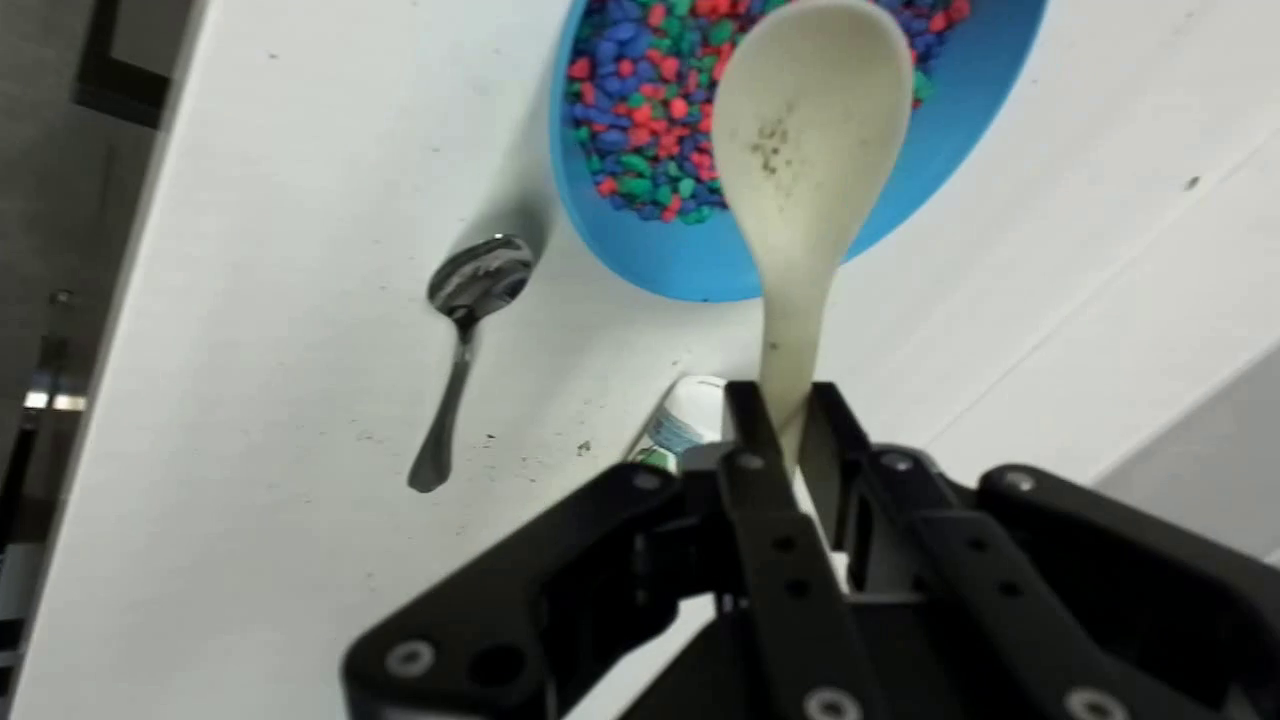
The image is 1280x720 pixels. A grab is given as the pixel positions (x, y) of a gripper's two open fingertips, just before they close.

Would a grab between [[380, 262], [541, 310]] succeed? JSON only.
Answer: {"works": true}

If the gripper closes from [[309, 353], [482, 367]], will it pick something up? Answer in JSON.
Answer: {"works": false, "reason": "off_balance"}

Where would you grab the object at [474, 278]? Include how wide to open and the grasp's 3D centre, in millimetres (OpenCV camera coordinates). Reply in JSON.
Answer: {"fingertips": [[394, 288], [533, 300]], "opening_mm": 63, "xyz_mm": [-78, -30, 321]}

